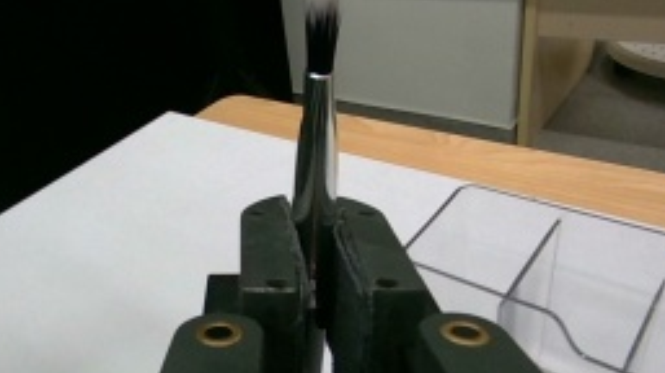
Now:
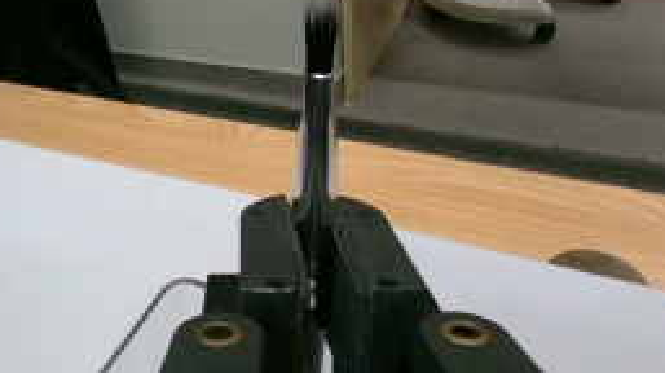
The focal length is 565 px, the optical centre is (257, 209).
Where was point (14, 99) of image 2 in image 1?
[256, 108]
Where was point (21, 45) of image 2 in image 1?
[219, 80]
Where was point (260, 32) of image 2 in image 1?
[435, 79]
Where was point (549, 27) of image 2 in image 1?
out of view
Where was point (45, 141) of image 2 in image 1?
[285, 138]
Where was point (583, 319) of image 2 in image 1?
out of view
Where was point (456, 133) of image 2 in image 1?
hidden
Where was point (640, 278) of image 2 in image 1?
out of view
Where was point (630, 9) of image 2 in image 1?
out of view
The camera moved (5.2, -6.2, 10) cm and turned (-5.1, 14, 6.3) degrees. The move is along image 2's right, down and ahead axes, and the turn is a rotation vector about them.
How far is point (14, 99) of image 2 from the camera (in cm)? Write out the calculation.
Match in image 1: (256, 108)
Lens distortion: small
Corrected for the turn = (256, 108) rotated by (5.1, -14, -6.3) degrees = (99, 59)
Parallax in x = 99 − 14 = 85 px
Pixels from centre = 99 − 257 = -158 px
Depth = (focal length × move right − pixels from centre × move ahead) / parallax = (565 × 5.2 − (-158) × 10) / 85 = (2938 − (-1580)) / 85 = 4518 / 85 = 53.2 cm
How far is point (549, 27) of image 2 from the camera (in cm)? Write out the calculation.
Match in image 1: out of view, so can't triangulate
Estimated depth ≈ 159.4 cm
